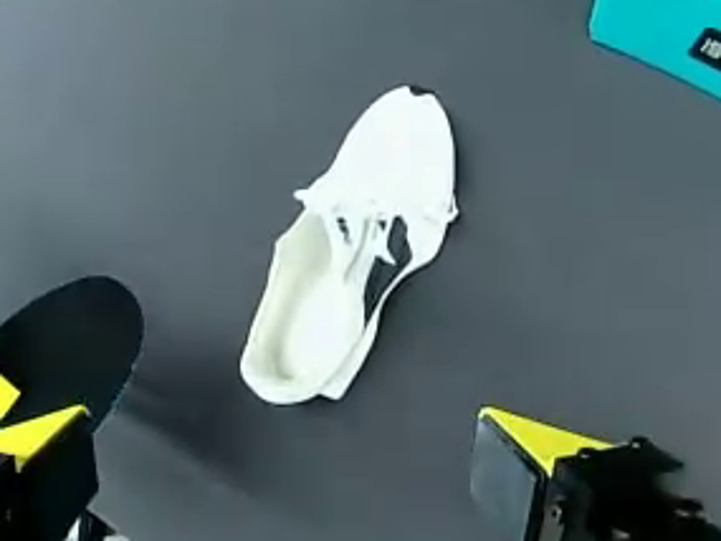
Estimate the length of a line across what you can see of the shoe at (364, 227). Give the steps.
Physical size ≈ 27.7 cm
Opposite edges: (255, 393), (442, 111)
Size in the image = √((442 - 255)² + (393 - 111)²) = 338 px
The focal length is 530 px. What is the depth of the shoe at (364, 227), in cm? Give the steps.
Depth = focal length × physical size / size in the image = 530 × 27.7 / 338 = 43.4 cm
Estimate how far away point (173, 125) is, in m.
0.572
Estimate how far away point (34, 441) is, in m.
0.091
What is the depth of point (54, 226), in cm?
61.2
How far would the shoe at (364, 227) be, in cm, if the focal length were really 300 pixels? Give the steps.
Depth = focal length × physical size / size in the image = 300 × 27.7 / 338 = 24.6 cm
